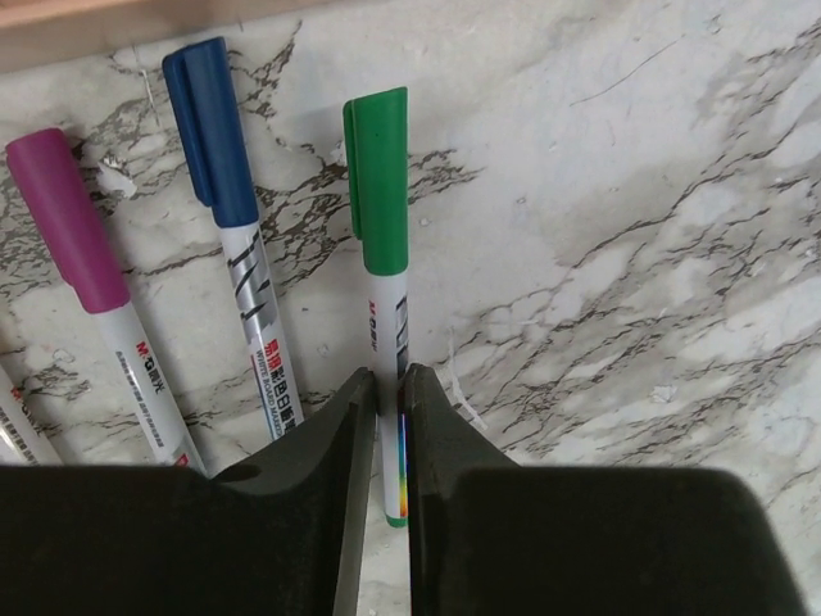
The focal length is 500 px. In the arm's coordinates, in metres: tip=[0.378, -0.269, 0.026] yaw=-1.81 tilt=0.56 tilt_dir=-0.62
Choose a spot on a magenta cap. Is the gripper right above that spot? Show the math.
Magenta cap: at (44, 170)
Where the gripper would land: (390, 377)
Offset right in the image ≈ -0.076 m
Offset up in the image ≈ 0.062 m
Image right, in the arm's axes = (cos(yaw), sin(yaw)) = (cos(-1.81), sin(-1.81)) = (-0.237, -0.972)
Image up, in the arm's axes = (-sin(yaw), cos(yaw)) = (0.972, -0.237)
Move = offset right × image right + offset up × image up = -0.076 × (-0.237, -0.972) + 0.062 × (0.972, -0.237) = (0.078, 0.059) m
Goal = tip + move = (0.378, -0.269) + (0.078, 0.059) = (0.456, -0.210) m
Distance to move = √(0.078² + 0.059²) = 0.098 m
Lined up (within 0.02 m)? 0.098 ≥ 0.02, so no
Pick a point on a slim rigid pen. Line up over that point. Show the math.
Slim rigid pen: at (375, 118)
Where the gripper would land: (390, 377)
Offset right in the image ≈ -0.006 m
Offset up in the image ≈ 0.072 m
Image right, in the arm's axes = (cos(yaw), sin(yaw)) = (cos(-1.81), sin(-1.81)) = (-0.237, -0.972)
Image up, in the arm's axes = (-sin(yaw), cos(yaw)) = (0.972, -0.237)
Move = offset right × image right + offset up × image up = -0.006 × (-0.237, -0.972) + 0.072 × (0.972, -0.237) = (0.071, -0.011) m
Goal = tip + move = (0.378, -0.269) + (0.071, -0.011) = (0.449, -0.280) m
Distance to move = √(0.071² + (-0.011)²) = 0.072 m
Already lined up (within 0.02 m)? 0.072 ≥ 0.02, so no
